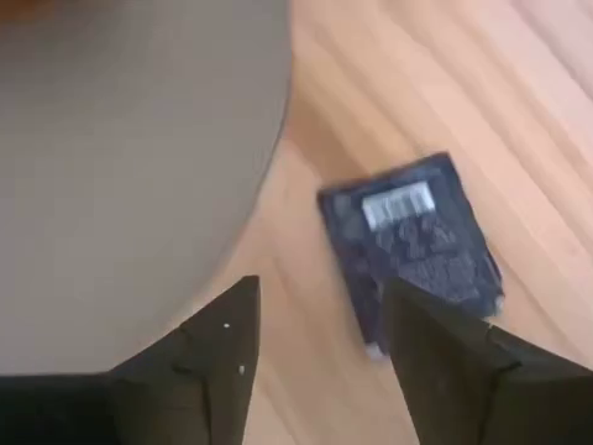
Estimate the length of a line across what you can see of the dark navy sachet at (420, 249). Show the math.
Actual size ≈ 6.8 cm
Edges: (343, 276), (480, 229)
Apparent size = √((480 - 343)² + (276 - 229)²) = 145 px
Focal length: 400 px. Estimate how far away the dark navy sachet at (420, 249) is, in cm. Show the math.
Depth = focal length · actual size / apparent size = 400 · 6.8 / 145 = 18.8 cm
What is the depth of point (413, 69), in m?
0.194
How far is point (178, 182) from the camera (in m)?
0.177
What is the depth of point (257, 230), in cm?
17.7
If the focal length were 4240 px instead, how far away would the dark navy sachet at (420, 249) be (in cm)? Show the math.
Depth = focal length · actual size / apparent size = 4240 · 6.8 / 145 = 198.8 cm
